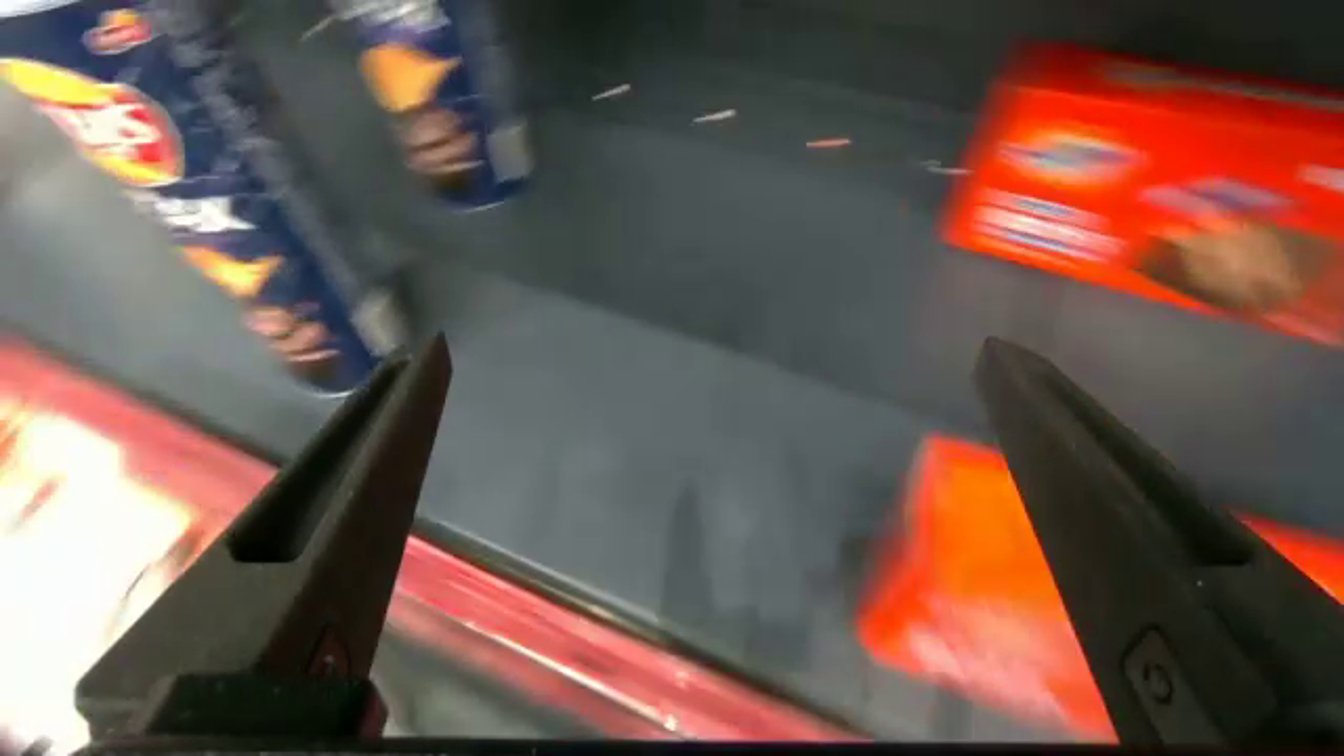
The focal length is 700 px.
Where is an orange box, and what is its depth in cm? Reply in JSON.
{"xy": [1149, 185], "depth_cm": 30.9}
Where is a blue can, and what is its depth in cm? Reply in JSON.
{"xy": [129, 70], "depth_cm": 20.1}
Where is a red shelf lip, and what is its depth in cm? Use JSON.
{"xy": [622, 683], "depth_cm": 27.8}
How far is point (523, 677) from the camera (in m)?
0.286
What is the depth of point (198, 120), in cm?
22.2
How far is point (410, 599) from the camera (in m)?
0.310
